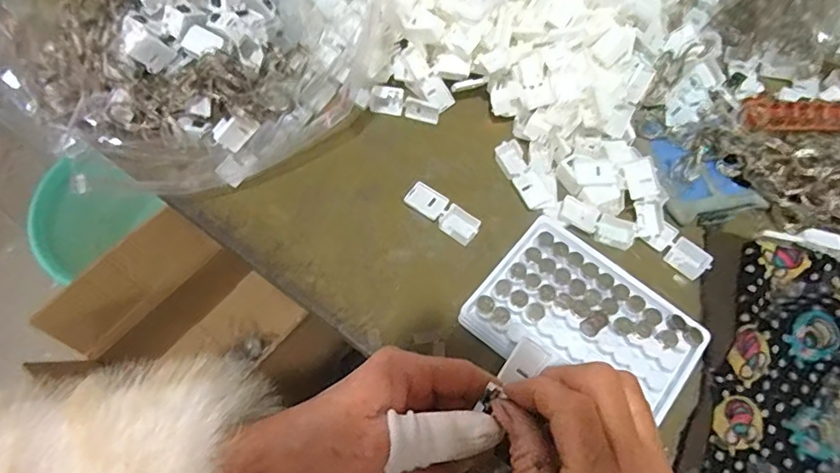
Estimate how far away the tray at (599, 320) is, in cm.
33.7
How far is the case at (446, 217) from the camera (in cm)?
37.7
